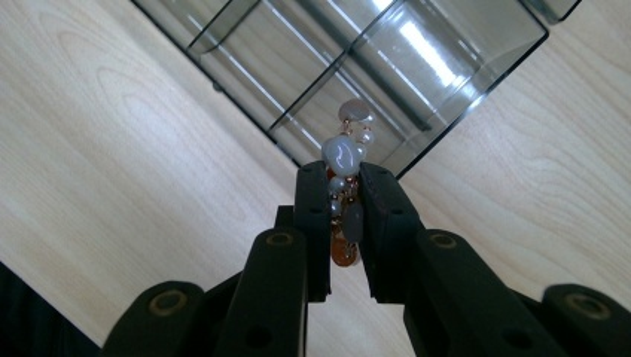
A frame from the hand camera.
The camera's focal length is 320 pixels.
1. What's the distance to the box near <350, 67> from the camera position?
Around 19 centimeters
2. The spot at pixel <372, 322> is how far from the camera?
Around 21 centimeters
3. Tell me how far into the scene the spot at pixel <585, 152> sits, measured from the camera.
Around 19 centimeters
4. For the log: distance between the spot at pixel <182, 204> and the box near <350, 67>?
Around 13 centimeters
